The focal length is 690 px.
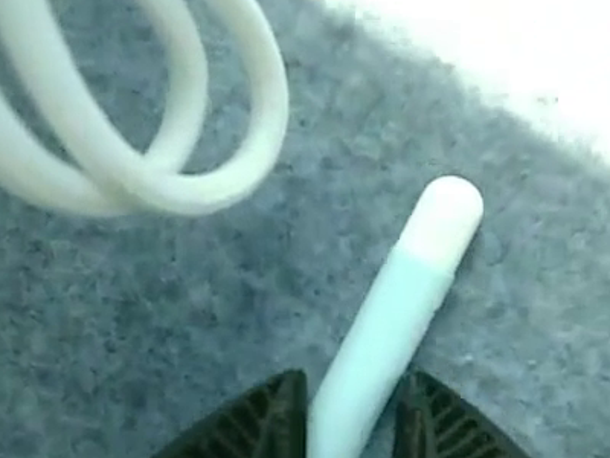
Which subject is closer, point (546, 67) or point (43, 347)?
point (546, 67)

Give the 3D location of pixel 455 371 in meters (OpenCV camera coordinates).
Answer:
(0.027, 0.026, 0.120)

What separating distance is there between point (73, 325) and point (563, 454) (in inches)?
3.79

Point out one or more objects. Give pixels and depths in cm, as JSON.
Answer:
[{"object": "pen", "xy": [377, 341], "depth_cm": 11.9}]

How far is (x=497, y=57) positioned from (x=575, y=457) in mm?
72

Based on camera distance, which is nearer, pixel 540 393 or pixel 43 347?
pixel 540 393

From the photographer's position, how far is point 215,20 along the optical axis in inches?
5.41

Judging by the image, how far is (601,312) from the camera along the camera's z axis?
0.12 meters

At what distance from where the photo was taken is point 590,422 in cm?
11.4

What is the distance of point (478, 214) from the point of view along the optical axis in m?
0.12

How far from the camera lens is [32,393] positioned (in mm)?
142

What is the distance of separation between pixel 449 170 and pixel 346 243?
23mm

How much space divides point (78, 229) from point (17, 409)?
39 millimetres

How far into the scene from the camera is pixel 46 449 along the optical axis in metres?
0.14

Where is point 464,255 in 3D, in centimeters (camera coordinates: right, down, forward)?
(2.9, 0.5, 12.2)

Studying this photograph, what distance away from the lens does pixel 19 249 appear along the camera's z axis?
0.14 m

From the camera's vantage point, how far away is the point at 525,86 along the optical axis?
12.1 centimetres
